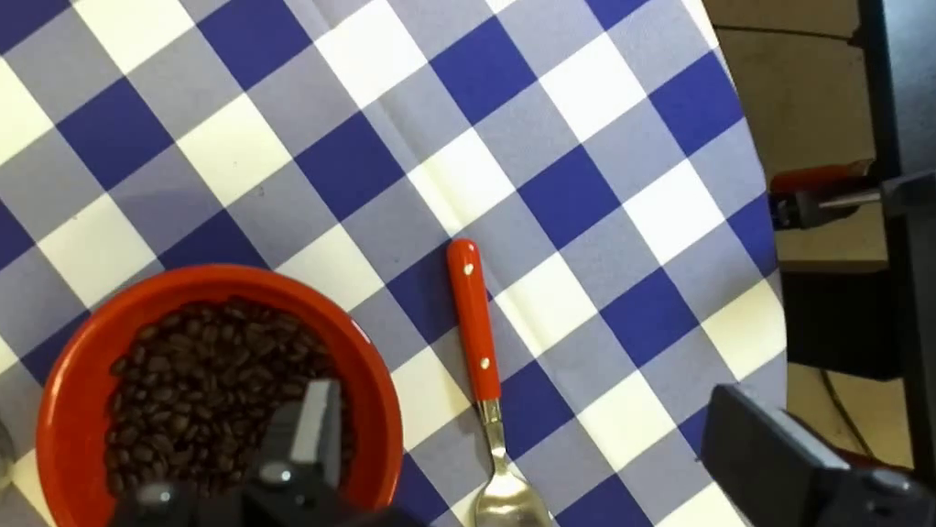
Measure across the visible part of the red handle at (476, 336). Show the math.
True size: about 8.7 cm
Edge pixels: (460, 239), (487, 400)
Size in pixels = sqrt((487 - 460)^2 + (400 - 239)^2) = 163 px
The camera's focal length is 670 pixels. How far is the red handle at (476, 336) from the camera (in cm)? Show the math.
Distance from the camera = focal length * true size / size in pixels = 670 * 8.7 / 163 = 35.8 cm
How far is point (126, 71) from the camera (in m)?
0.339
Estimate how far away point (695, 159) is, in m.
0.370
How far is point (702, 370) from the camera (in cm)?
38.0
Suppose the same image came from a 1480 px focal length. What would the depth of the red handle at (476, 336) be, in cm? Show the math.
Distance from the camera = focal length * true size / size in pixels = 1480 * 8.7 / 163 = 79.0 cm
